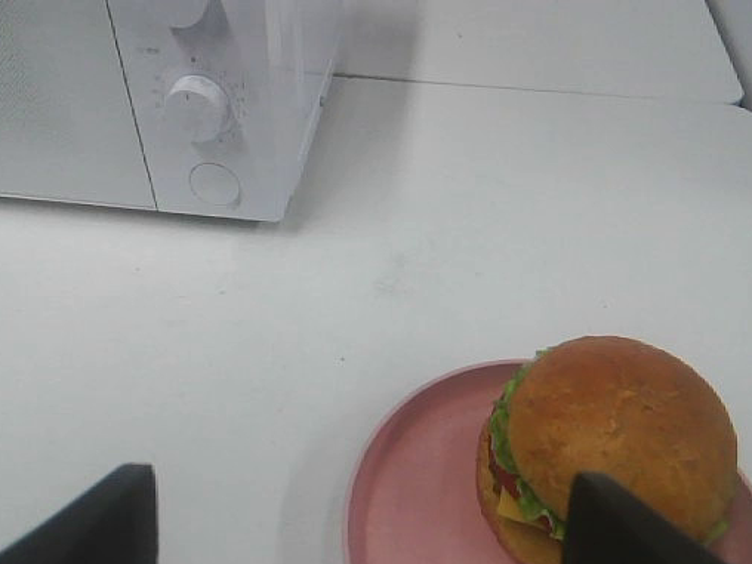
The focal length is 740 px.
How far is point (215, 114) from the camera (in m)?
0.457
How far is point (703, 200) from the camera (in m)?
0.580
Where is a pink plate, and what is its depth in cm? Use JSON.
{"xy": [415, 546], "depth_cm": 37.5}
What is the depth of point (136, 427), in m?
0.428
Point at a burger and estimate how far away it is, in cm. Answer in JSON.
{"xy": [615, 435], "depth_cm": 31.3}
